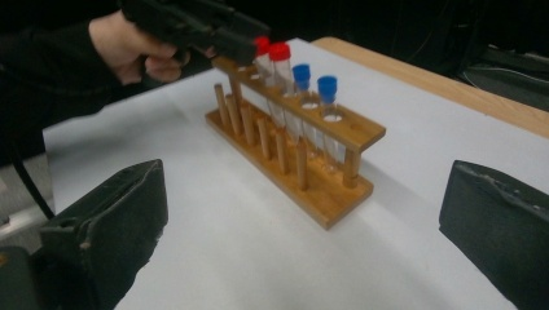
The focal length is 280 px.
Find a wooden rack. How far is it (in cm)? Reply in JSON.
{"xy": [326, 191], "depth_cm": 28.0}
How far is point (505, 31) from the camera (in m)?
1.718
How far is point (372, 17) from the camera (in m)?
1.437
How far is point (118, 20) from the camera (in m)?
0.285
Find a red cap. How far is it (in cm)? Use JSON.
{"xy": [279, 49], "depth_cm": 26.0}
